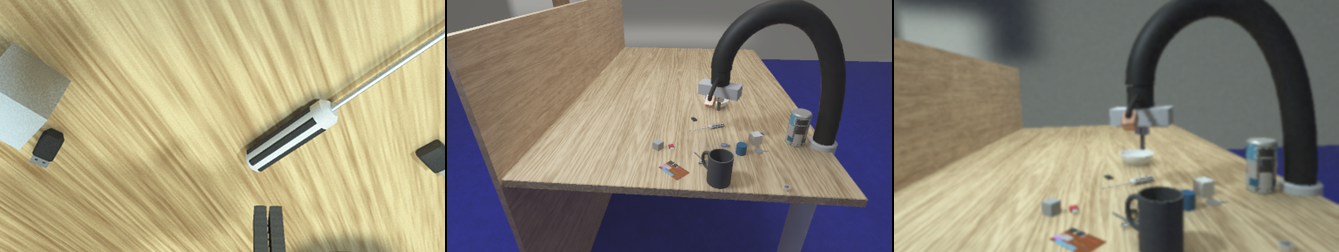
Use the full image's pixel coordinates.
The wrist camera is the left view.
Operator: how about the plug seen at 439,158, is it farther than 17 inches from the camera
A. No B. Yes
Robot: A. No
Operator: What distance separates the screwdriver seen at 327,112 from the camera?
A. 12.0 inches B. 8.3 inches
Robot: B. 8.3 inches
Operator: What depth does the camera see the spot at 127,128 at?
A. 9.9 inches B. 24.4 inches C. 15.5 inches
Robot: A. 9.9 inches
